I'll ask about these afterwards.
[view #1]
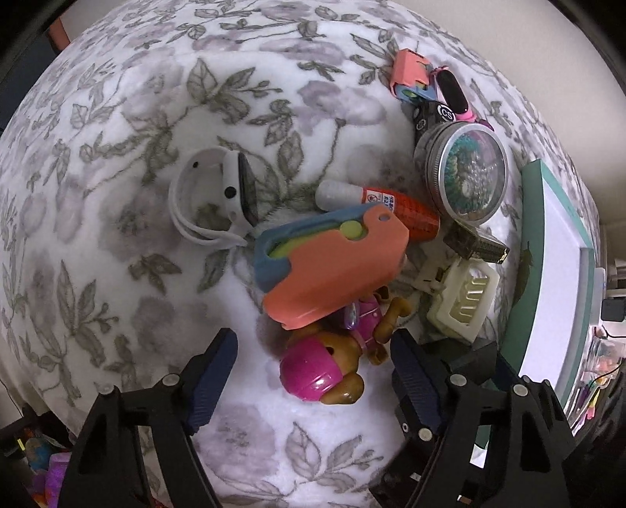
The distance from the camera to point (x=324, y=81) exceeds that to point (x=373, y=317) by 3 cm.
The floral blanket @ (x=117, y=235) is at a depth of 12 cm.
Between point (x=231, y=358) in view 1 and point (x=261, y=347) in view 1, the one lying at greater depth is point (x=261, y=347) in view 1.
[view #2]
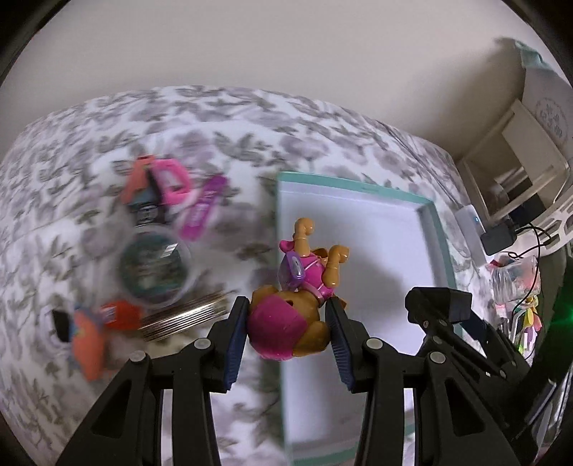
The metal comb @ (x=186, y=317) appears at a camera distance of 15 cm.
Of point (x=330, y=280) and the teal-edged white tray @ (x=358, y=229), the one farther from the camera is the teal-edged white tray @ (x=358, y=229).
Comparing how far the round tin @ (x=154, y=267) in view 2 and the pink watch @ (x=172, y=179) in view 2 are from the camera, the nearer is the round tin.
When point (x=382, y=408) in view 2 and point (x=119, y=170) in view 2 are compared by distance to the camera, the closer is point (x=382, y=408) in view 2.
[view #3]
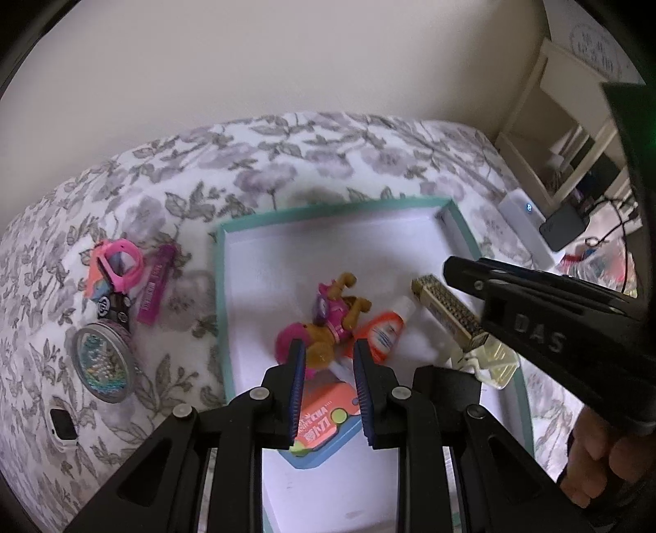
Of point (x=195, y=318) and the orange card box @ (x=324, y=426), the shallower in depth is the orange card box @ (x=324, y=426).
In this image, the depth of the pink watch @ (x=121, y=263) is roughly 21 cm.
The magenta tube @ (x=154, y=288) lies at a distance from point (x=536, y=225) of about 44 cm.
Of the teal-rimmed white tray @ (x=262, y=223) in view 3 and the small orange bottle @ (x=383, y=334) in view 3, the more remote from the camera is the teal-rimmed white tray.
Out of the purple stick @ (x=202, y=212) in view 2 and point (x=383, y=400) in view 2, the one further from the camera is the purple stick @ (x=202, y=212) in view 2.
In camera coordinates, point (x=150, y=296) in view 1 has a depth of 12 cm.
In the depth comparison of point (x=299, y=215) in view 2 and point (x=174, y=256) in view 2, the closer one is point (x=174, y=256) in view 2.
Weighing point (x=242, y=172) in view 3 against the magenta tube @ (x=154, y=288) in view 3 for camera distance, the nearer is the magenta tube @ (x=154, y=288) in view 3.
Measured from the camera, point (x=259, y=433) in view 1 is 12 cm away.
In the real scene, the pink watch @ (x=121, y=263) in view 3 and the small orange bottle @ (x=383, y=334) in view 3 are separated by 28 cm, point to point.
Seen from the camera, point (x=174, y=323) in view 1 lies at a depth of 12 cm.
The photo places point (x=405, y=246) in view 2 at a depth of 26 cm.
